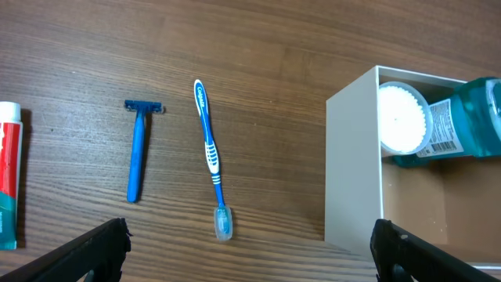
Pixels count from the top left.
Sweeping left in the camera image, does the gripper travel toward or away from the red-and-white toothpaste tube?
Toward
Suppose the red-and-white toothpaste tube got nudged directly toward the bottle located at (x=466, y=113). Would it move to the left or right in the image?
Right
